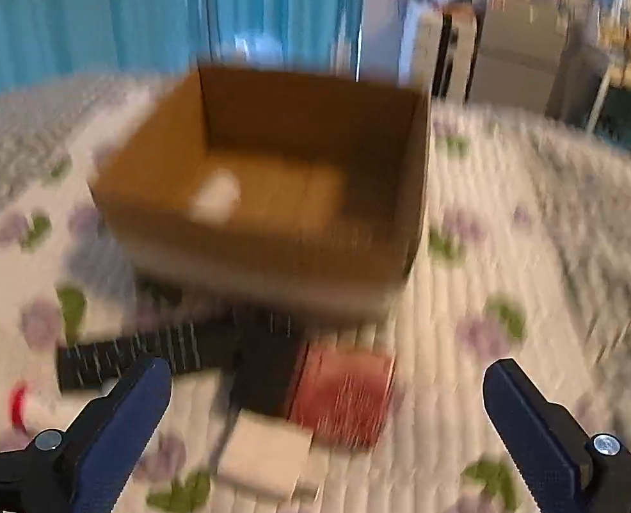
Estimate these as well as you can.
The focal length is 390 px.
(1) What's the depth to the surface at (370, 39)?
Solution: 1848 mm
(2) Ranking the surface at (257, 138) and the surface at (416, 29) by distance from the camera, which comes out farther?
Solution: the surface at (416, 29)
(3) is the surface at (143, 400) nearer to camera compared to the surface at (243, 5)
Solution: yes
(4) Guess how far the surface at (123, 337) is from the lens.
Solution: 271 mm
(5) From this vantage point, how far off is the surface at (395, 400)?
Solution: 256 mm
(6) Between the surface at (143, 400) and the surface at (257, 138), what's the distance?
Solution: 348 mm
(7) How far from the surface at (395, 400) is the surface at (123, 337)?
Solution: 204 mm
